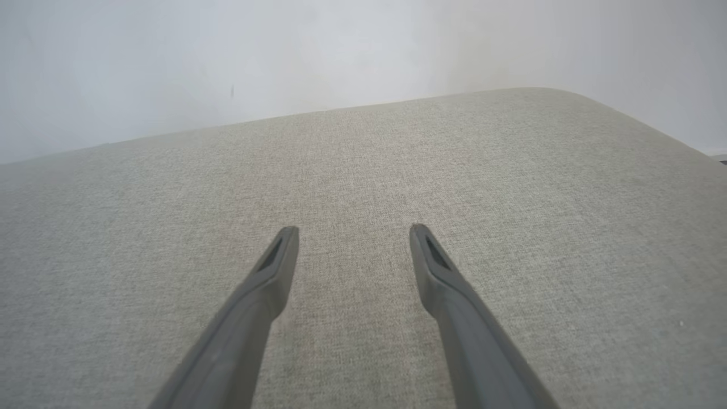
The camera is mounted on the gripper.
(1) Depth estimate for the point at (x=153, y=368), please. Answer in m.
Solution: Approximately 0.113m.
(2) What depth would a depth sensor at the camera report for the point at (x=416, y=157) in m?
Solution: 0.213m.
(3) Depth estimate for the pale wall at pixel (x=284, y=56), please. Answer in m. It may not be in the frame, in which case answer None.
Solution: The pale wall at pixel (x=284, y=56) sits about 0.434m away.
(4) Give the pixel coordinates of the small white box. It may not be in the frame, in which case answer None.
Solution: None
